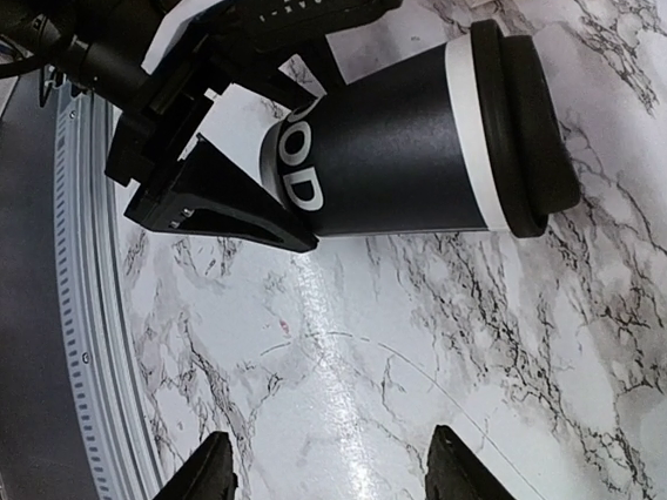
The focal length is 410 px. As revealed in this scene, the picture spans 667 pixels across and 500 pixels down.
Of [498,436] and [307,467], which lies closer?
[498,436]

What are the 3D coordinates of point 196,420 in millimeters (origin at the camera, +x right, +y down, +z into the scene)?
(-96, 120, 256)

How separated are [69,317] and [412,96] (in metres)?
0.379

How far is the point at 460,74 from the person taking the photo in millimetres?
118

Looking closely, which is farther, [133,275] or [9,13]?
[133,275]

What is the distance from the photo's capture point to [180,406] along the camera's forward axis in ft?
0.866

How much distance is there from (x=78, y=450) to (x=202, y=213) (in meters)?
0.337

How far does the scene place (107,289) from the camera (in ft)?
1.038

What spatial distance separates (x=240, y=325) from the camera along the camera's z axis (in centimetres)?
24.9

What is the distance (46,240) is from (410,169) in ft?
1.421

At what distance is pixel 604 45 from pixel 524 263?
135 mm

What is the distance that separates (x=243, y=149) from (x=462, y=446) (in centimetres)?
23.3

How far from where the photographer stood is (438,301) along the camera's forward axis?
0.653 feet

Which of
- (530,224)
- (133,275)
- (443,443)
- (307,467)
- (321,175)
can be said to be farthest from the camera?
(133,275)

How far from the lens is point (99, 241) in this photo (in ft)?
1.080

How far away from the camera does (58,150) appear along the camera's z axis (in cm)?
39.6

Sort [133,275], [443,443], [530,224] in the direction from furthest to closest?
[133,275]
[530,224]
[443,443]

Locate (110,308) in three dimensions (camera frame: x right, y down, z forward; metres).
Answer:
(-0.192, 0.051, 0.312)

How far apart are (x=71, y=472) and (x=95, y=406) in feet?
0.395

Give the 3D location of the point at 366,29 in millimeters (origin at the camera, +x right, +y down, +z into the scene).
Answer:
(22, -142, 235)

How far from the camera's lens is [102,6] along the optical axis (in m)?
0.122

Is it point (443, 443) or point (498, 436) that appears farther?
point (498, 436)

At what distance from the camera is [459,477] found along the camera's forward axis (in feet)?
0.231
